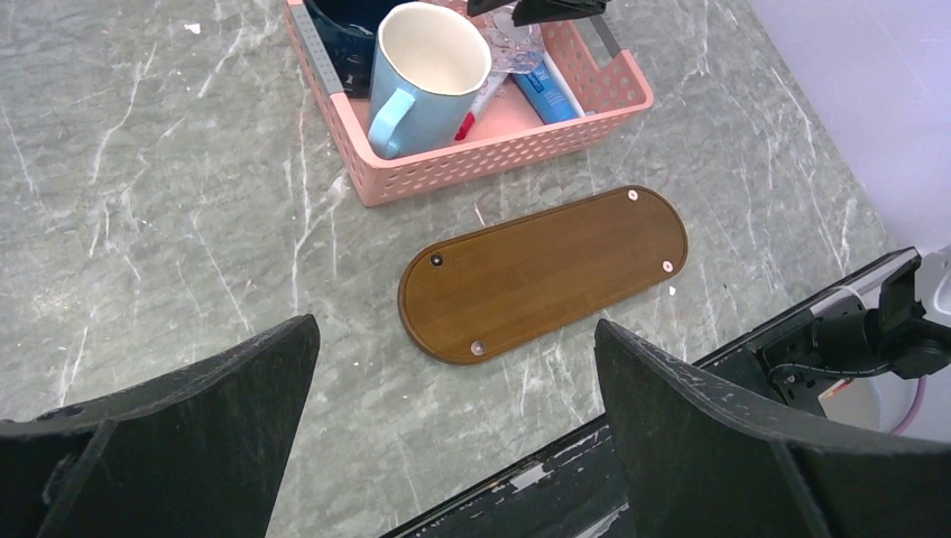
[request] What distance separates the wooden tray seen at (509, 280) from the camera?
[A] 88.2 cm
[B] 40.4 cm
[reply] B
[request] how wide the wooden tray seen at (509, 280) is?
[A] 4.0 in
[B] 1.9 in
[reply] A
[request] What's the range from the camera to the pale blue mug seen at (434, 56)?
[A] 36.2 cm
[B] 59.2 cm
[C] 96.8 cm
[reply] A
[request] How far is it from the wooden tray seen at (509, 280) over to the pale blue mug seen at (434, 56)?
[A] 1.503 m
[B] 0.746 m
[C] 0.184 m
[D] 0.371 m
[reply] C
